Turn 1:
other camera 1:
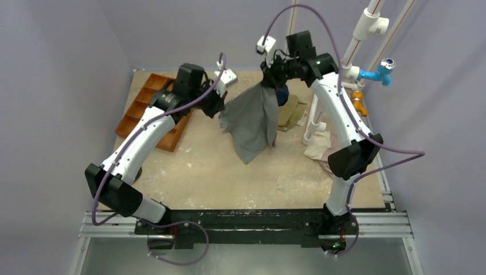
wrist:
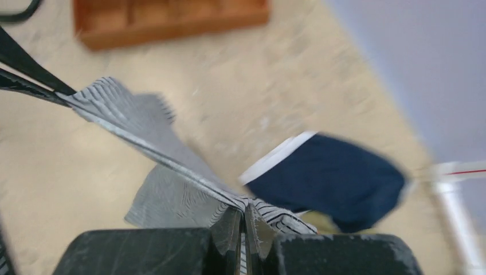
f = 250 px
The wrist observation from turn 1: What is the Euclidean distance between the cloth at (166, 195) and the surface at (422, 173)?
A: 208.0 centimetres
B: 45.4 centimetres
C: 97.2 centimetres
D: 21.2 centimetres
B
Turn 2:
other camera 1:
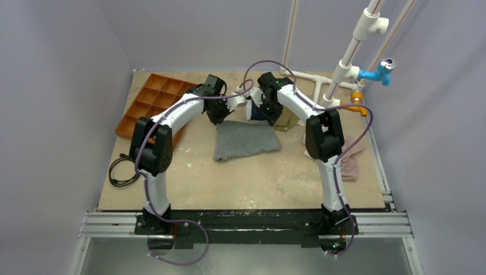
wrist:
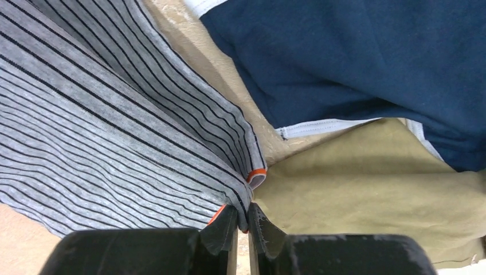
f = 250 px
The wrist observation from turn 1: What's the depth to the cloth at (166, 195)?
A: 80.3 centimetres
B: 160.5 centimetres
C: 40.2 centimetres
C
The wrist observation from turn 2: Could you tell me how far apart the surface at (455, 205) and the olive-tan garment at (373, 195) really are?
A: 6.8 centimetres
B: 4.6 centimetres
B
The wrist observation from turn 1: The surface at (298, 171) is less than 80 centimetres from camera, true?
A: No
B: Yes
B
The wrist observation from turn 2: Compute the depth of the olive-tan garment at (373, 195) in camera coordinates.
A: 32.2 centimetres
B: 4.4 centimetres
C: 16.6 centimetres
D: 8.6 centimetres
C
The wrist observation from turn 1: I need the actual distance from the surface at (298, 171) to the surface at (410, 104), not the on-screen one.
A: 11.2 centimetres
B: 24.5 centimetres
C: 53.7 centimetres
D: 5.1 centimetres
B
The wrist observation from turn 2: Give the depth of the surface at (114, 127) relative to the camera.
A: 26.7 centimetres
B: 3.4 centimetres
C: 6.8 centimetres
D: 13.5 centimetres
D
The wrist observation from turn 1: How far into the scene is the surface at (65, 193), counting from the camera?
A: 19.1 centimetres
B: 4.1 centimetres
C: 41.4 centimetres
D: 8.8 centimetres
C
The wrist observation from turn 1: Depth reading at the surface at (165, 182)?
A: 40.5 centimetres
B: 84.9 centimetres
A
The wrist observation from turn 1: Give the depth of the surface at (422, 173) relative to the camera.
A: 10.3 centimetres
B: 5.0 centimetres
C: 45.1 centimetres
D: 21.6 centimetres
C
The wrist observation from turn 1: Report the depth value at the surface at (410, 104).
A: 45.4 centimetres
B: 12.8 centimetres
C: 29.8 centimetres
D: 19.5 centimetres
A
